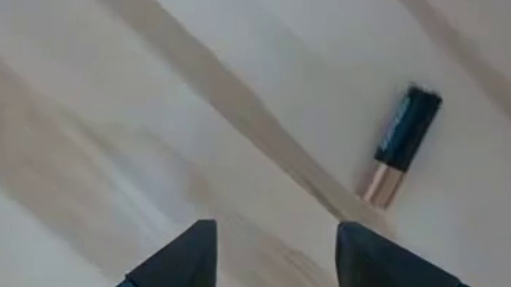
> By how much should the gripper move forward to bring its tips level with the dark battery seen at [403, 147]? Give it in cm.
8.1
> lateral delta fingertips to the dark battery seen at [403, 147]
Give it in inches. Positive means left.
-2.2
